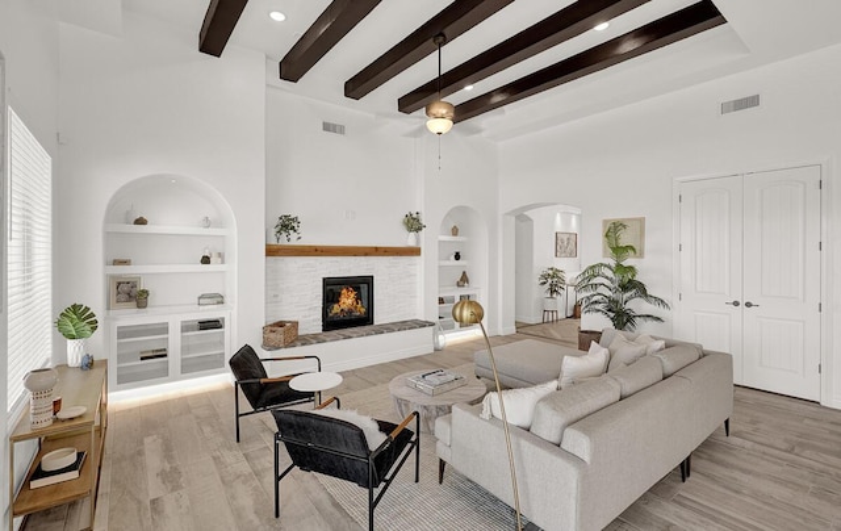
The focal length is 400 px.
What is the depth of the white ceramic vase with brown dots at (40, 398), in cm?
226.8
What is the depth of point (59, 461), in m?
2.40
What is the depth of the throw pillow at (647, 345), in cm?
335.3
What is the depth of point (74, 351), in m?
3.35
